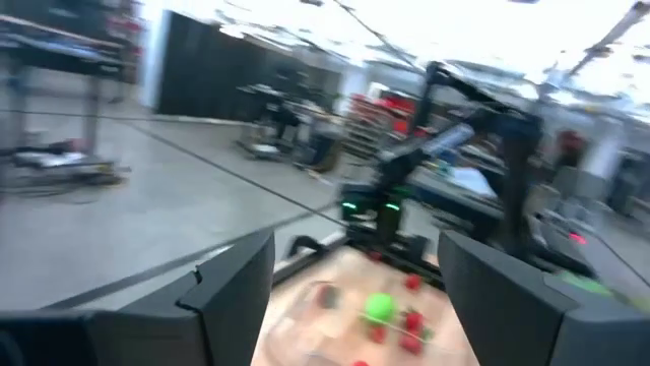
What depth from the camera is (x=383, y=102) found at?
4.00 metres

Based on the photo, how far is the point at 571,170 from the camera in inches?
131.57

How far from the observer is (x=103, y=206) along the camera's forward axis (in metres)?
2.37

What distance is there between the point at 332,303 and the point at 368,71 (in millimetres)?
4738

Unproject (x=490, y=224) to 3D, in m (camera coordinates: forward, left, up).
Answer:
(1.871, -0.927, -0.214)

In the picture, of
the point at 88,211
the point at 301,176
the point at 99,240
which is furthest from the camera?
the point at 301,176

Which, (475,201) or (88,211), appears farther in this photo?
(88,211)

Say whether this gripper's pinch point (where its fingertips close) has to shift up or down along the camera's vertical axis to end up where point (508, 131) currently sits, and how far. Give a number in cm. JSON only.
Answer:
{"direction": "up", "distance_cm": 12.1}

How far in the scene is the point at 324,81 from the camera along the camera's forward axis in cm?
497.6

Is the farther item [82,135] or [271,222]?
[82,135]

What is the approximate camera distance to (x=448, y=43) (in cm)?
442.7

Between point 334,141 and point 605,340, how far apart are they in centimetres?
438.5

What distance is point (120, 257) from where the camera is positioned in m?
1.89

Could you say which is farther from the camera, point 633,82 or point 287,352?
point 633,82

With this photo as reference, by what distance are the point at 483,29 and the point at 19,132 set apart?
5.08 meters

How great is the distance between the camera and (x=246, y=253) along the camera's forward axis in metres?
0.09

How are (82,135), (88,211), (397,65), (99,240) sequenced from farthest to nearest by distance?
(397,65) > (82,135) > (88,211) > (99,240)

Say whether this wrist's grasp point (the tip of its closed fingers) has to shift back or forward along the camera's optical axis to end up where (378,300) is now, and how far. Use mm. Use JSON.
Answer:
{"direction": "forward", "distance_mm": 436}

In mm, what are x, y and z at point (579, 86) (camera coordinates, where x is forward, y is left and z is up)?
(3710, -2870, 1138)

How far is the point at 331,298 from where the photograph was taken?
1.872ft

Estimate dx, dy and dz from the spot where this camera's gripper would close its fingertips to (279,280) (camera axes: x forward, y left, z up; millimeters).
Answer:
(477, 96, -147)

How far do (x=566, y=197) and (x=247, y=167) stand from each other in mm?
3614

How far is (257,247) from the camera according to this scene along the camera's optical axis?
0.09 meters

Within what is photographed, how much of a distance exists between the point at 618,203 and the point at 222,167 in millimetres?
4650

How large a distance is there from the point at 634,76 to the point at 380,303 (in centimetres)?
449.6

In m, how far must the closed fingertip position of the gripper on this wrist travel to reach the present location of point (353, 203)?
0.53

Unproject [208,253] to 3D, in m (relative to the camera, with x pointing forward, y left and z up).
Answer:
(2.170, 0.788, -0.442)
